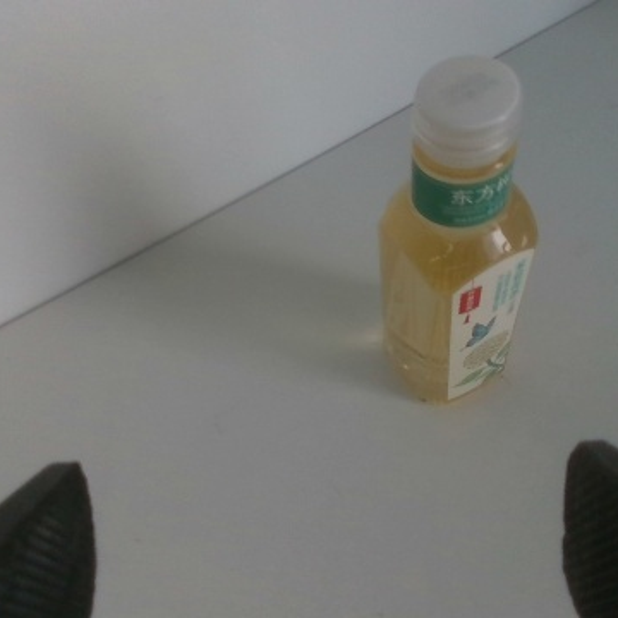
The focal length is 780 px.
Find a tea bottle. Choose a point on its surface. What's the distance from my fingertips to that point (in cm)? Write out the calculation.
Where the fingertips would meet: pixel (335, 510), depth ≈ 11.9 cm
Tea bottle: pixel (460, 236), depth ≈ 32.5 cm
Forward = object depth − fingertip depth = 32.5 − 11.9 = 20.6 cm
Right of the fingertips ≈ 5.9 cm
Down from the fingertips ≈ -6.1 cm
Distance = √(forward² + right² + down²) = √(20.6² + 5.9² + (-6.1)²) = 22.3 cm
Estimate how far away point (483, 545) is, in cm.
39.8
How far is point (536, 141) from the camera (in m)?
0.549
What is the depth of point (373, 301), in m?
0.490
